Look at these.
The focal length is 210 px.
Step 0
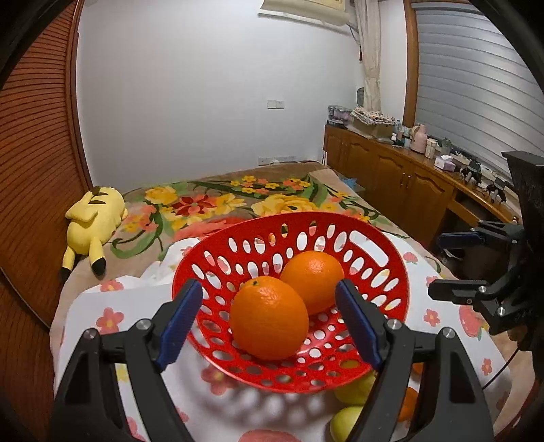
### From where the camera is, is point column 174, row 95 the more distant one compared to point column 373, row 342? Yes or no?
Yes.

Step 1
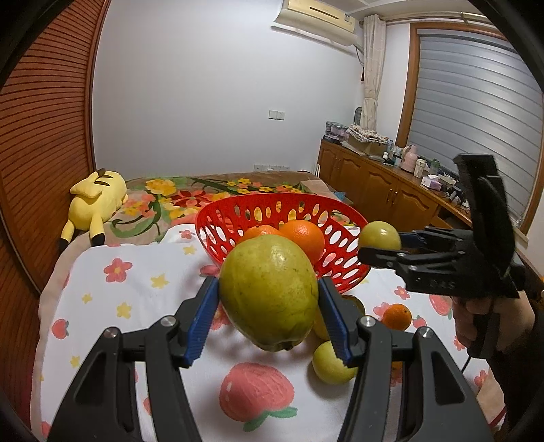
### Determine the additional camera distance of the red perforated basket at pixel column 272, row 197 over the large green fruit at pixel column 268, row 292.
28.3cm.

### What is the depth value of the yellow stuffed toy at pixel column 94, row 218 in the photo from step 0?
62.1cm.

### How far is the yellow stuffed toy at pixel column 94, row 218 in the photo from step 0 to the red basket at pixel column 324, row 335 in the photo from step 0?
88.9cm.

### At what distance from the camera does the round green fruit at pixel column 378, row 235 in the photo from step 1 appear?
19.5cm.

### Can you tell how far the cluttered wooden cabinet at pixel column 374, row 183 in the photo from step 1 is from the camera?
159.1cm.

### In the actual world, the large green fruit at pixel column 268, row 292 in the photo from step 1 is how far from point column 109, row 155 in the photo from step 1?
230.3cm.

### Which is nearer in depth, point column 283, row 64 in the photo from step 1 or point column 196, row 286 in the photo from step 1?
Point column 196, row 286 in the photo from step 1.

